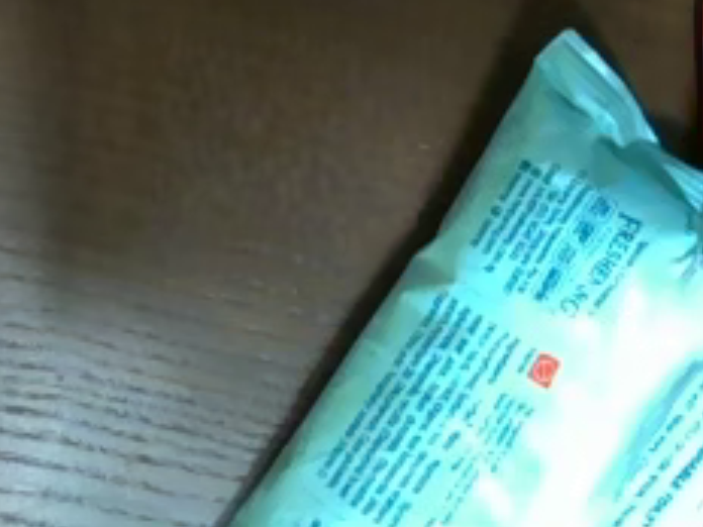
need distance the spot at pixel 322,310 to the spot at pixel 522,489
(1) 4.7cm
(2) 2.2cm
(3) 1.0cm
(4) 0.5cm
1
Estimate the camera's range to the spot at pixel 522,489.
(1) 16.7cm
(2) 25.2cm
1
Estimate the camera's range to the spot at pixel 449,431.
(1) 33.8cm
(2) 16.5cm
2
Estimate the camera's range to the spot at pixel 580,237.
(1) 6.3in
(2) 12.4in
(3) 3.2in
1
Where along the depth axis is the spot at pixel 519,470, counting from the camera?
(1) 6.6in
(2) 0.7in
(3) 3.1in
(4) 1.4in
1
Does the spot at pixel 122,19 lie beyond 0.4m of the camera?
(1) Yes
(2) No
2
